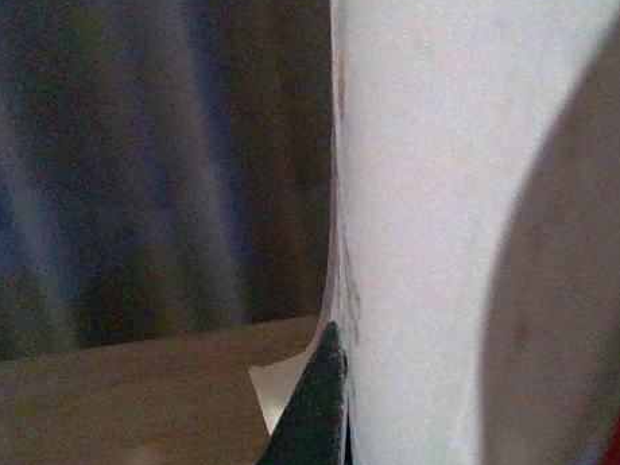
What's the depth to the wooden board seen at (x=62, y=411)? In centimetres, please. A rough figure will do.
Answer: Approximately 31 cm.
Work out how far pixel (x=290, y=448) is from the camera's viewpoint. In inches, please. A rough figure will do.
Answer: Approximately 3 in.
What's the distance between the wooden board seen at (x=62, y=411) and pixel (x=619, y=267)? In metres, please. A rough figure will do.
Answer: Approximately 0.33 m.
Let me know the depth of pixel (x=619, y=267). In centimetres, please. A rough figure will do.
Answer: Approximately 7 cm.
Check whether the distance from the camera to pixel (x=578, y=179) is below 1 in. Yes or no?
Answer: No.
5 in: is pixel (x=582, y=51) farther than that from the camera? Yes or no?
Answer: No.
